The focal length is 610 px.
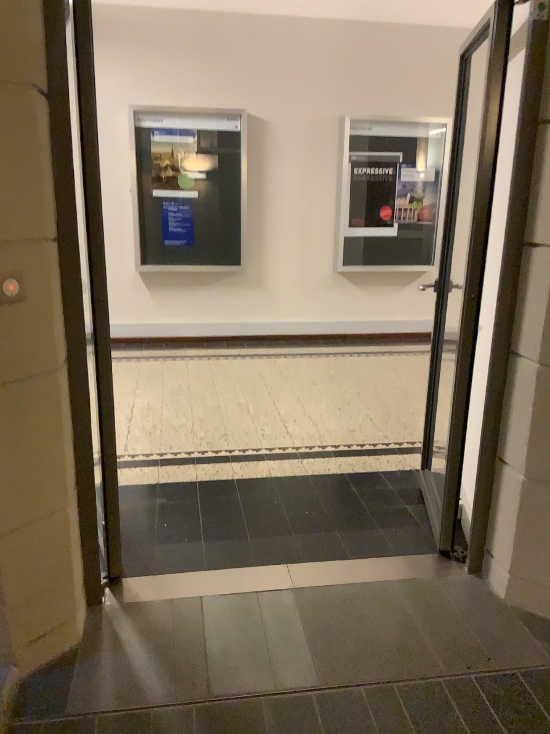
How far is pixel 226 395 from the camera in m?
4.50

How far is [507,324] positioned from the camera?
86.3 inches

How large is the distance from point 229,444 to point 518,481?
185cm

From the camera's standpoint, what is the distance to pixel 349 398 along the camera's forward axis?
4.49 meters

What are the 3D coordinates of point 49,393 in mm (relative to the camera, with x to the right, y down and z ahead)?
(-666, 100, 1801)

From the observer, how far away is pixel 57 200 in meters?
1.81

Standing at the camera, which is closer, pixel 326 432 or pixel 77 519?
pixel 77 519

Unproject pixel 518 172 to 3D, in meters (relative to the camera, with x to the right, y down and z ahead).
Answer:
(0.82, -0.62, 2.04)

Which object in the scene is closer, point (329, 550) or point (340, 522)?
point (329, 550)

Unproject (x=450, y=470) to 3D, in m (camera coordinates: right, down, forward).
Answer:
(0.72, 0.46, 2.50)

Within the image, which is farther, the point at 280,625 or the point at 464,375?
the point at 464,375

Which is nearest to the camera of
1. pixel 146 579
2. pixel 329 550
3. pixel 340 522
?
pixel 146 579

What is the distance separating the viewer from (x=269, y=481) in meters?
3.20

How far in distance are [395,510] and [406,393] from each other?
1.81 metres

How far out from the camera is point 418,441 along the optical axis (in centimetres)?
372

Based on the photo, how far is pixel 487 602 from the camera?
224cm

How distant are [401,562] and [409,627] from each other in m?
0.39

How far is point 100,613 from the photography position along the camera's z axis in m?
2.15

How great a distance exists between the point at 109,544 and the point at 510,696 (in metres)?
1.44

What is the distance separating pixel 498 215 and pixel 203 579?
172cm

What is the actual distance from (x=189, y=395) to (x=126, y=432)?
0.79 meters

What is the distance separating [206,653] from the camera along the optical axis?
1.97 m

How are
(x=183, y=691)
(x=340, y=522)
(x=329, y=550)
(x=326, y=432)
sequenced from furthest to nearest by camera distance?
(x=326, y=432), (x=340, y=522), (x=329, y=550), (x=183, y=691)
